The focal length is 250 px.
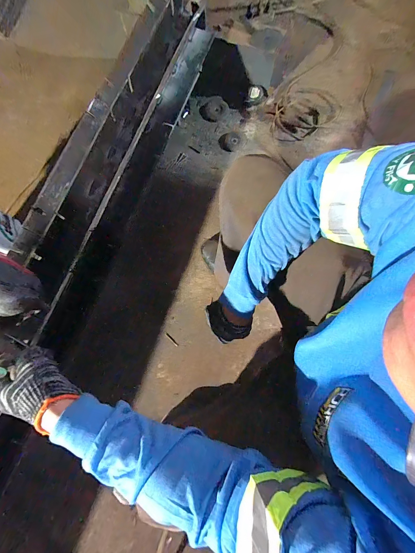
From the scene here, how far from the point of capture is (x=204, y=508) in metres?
0.251

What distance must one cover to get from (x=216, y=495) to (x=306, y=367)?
0.195 m

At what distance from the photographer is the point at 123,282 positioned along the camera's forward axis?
2.624 feet

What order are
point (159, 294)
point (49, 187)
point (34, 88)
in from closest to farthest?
point (49, 187) < point (159, 294) < point (34, 88)

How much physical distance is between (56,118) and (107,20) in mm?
426

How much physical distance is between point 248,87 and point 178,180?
0.534m

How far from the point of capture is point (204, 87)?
0.968m

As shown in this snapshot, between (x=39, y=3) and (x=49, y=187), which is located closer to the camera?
(x=49, y=187)

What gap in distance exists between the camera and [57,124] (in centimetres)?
110.3

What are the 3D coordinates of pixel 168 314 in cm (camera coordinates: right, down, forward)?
(-13.5, 12.9, 84.6)

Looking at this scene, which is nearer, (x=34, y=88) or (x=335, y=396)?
(x=335, y=396)

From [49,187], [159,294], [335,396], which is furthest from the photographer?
[159,294]

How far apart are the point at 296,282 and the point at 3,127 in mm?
1361

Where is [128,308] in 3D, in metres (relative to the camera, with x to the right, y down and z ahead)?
(-0.258, 0.106, 0.812)

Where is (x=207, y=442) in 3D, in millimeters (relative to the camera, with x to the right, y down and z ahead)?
(0, 210, 313)

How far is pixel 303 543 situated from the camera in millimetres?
190

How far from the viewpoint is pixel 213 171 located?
3.124 ft

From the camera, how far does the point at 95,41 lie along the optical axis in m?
1.055

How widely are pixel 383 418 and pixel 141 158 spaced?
863 mm

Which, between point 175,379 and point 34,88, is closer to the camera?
point 175,379

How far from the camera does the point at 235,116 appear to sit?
1016mm

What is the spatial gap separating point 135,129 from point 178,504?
0.787 m

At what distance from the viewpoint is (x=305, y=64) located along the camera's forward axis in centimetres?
105.4
